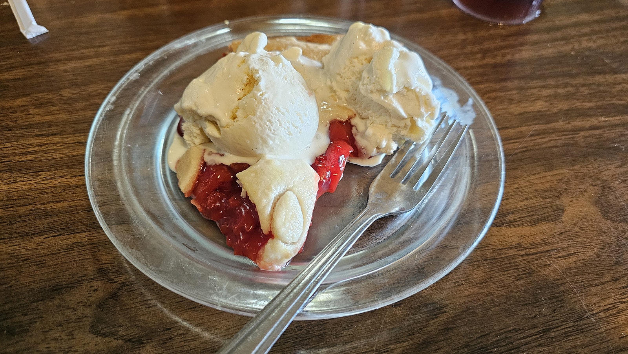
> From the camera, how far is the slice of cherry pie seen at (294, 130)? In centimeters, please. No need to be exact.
around 21 cm
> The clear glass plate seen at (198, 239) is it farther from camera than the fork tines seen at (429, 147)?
no
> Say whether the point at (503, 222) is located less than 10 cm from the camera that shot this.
no
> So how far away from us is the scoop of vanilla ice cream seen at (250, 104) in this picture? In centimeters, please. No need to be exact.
around 20 cm
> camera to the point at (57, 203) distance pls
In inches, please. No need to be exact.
around 8 in
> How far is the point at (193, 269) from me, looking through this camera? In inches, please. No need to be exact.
around 7 in
